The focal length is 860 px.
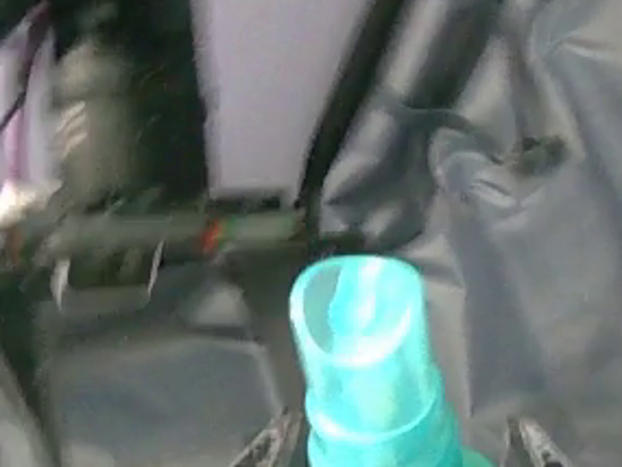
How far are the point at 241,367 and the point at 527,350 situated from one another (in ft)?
0.86

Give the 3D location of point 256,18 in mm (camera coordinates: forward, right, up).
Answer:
(649, -38, 156)

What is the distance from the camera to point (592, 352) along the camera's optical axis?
528mm

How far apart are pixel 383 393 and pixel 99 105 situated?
0.728 ft

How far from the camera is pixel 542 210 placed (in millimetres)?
594

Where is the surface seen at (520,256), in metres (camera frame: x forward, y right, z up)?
(0.607, 0.152, -0.017)

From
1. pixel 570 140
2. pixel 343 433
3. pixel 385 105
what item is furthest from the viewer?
pixel 385 105

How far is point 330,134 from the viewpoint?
0.70 m

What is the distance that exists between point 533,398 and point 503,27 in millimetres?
259

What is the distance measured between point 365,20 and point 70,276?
14.53 inches

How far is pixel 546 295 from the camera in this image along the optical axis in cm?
57.8

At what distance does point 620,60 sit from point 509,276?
180mm

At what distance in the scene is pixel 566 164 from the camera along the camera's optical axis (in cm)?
57.3

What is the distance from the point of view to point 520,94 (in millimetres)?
597

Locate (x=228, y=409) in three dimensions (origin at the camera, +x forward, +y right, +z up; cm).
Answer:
(67.3, -6.4, -13.9)

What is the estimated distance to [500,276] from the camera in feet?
2.07

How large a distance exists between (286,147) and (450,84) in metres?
0.17

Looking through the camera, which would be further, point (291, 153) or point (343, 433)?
point (291, 153)

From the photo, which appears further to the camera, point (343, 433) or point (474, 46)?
point (474, 46)

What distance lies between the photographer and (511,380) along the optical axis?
610 mm

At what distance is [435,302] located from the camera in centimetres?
69.9

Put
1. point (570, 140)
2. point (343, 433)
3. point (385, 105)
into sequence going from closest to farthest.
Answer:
1. point (343, 433)
2. point (570, 140)
3. point (385, 105)

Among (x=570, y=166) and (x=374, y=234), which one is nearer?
(x=570, y=166)
